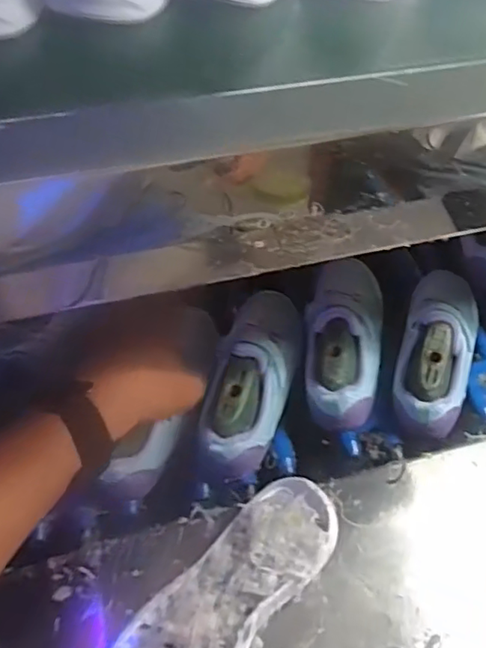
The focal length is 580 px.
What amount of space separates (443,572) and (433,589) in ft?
0.051

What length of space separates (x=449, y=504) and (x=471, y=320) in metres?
0.203

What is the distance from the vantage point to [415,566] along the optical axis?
463 millimetres

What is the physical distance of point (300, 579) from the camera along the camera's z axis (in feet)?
1.450

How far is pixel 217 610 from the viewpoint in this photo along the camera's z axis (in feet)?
1.427

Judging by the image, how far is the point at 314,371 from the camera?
0.545 metres

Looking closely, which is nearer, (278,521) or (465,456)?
(278,521)

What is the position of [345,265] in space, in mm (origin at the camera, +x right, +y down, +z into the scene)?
(115, -67, 625)

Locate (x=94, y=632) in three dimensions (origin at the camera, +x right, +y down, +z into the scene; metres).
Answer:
(-0.100, 0.210, 0.450)

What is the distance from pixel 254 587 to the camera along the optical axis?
433 millimetres

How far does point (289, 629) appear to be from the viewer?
1.454 feet

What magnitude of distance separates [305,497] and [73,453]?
181mm

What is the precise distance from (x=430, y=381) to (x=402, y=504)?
102 millimetres

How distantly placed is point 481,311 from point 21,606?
49.8 centimetres

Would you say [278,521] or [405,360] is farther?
[405,360]

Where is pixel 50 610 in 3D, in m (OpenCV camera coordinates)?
(-0.136, 0.202, 0.466)

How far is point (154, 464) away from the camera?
1.714 feet

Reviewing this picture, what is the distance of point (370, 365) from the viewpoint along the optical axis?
54.5 cm

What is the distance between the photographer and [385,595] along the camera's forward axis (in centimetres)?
45.4

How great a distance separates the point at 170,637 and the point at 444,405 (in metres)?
0.280

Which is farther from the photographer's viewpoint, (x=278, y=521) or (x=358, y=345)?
(x=358, y=345)
